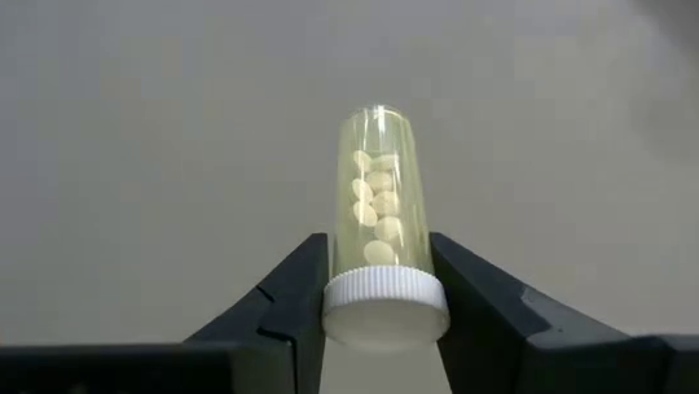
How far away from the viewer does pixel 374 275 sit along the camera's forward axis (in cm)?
7.8

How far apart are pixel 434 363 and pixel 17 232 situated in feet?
0.815

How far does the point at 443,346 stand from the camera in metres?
0.096

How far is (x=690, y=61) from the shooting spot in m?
0.281

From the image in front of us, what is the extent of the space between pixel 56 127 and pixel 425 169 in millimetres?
234

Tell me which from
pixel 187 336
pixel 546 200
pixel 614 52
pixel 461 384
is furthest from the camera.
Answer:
pixel 614 52

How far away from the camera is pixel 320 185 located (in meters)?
0.251

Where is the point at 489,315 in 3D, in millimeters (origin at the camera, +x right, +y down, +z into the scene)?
(24, 21, 74)

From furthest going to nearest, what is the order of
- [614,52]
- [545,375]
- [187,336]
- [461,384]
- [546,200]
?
[614,52] → [546,200] → [187,336] → [461,384] → [545,375]

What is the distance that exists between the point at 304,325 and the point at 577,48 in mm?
298

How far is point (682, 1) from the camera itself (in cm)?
29.6

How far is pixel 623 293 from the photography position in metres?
0.234

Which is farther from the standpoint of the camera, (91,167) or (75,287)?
(91,167)

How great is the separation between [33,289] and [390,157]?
0.763 ft

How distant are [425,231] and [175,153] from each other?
0.670ft

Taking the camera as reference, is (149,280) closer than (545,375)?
No

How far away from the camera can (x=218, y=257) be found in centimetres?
23.8

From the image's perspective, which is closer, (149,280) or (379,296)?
(379,296)

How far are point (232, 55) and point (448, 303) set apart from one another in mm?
243

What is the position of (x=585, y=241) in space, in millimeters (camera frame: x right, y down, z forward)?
(136, 26, 243)

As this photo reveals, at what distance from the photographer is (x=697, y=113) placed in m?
0.269

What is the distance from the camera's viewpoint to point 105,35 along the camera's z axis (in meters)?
0.282

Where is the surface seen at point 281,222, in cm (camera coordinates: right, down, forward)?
(-4.0, 1.5, 24.4)
